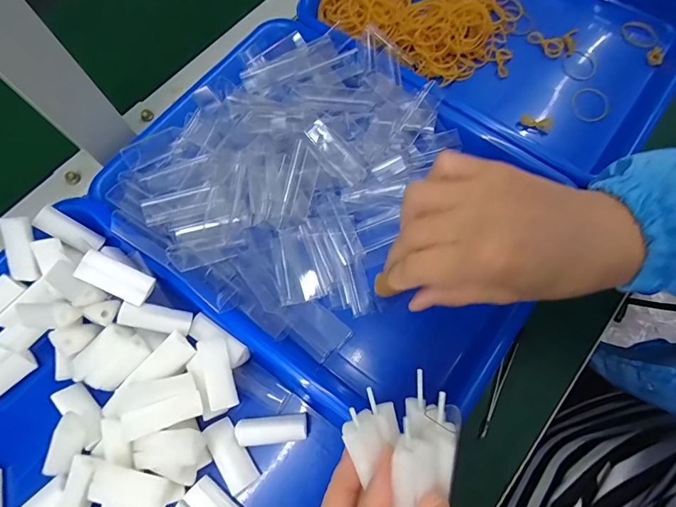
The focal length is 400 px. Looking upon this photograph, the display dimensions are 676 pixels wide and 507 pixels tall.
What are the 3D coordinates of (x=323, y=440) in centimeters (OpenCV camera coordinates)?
(-1.0, 13.0, 27.8)

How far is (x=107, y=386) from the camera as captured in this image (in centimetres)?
28.5

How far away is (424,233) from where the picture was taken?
23.0 cm

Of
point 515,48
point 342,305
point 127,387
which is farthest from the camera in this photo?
point 515,48

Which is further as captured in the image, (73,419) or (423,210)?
(73,419)

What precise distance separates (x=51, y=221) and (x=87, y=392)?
12.6 cm

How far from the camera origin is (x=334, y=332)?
30.0cm

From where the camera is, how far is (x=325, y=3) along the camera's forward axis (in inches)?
15.28

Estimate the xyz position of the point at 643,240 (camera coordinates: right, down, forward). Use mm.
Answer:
(161, -7, 205)

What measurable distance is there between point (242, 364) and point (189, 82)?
0.273 metres

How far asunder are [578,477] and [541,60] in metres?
0.363

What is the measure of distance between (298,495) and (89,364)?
0.170m

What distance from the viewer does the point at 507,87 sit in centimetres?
36.7

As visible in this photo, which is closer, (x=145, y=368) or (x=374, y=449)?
(x=374, y=449)

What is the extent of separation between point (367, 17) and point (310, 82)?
0.109m

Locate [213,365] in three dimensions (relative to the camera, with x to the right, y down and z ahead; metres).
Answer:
(-0.082, 0.074, 0.268)

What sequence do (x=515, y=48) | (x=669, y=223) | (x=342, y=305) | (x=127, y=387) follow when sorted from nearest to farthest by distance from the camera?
(x=669, y=223)
(x=127, y=387)
(x=342, y=305)
(x=515, y=48)

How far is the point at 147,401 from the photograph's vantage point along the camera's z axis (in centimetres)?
25.6

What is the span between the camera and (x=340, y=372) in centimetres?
29.4

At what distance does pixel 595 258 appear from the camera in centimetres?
20.5

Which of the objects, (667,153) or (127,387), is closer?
(667,153)

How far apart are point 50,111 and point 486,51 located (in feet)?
1.196

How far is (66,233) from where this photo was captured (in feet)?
1.002
